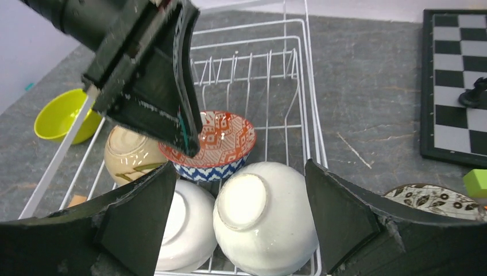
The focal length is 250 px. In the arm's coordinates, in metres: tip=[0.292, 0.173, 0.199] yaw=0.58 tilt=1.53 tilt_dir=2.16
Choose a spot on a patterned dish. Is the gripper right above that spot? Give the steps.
Patterned dish: pixel (436, 198)
Spot straight below the gripper: (258, 214)
Gap right in the image ≈ 0.175 m
Gap up in the image ≈ 0.024 m
Image right, in the arm's axes = (cos(yaw), sin(yaw)) = (cos(0.58), sin(0.58)) = (0.836, 0.548)
Image up, in the arm's axes = (-sin(yaw), cos(yaw)) = (-0.548, 0.836)
Move = gap right · image right + gap up · image up = 0.175 · (0.836, 0.548) + 0.024 · (-0.548, 0.836) = (0.133, 0.116) m
Target = tip + move = (0.292, 0.173) + (0.133, 0.116) = (0.425, 0.289) m
Length of the move = √(0.133² + 0.116²) = 0.176 m
Lined up (within 0.02 m)? 0.176 ≥ 0.02, so no
